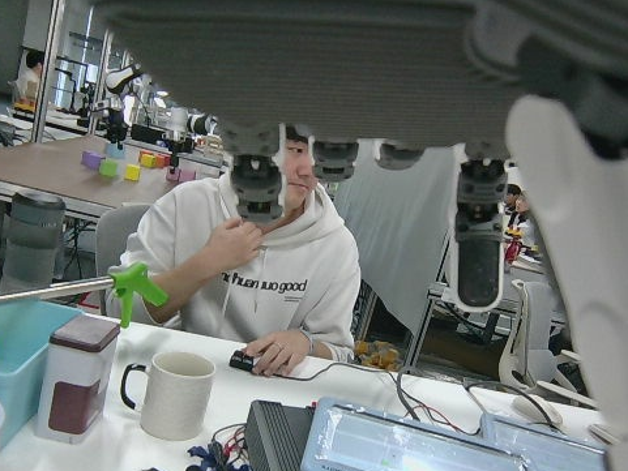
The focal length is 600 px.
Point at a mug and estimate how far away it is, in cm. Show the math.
Pixel: (186, 393)
Edge pixels: (153, 434), (174, 351)
Apparent size = √((174 − 153)² + (434 − 351)²) = 86 px
Physical size ≈ 11.3 cm
Distance from the camera = focal length × physical size / apparent size = 600 × 11.3 / 86 = 78.8 cm
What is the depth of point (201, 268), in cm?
108.5
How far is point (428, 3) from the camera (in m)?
0.07
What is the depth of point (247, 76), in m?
0.08
